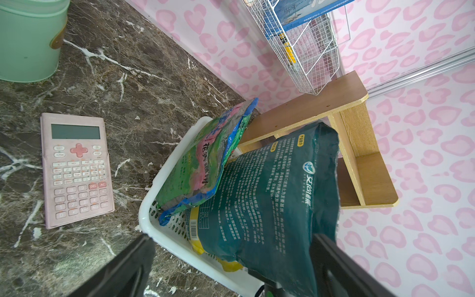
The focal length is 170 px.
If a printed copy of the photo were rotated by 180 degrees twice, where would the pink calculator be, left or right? Left.
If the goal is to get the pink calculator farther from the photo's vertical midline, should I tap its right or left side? Right.
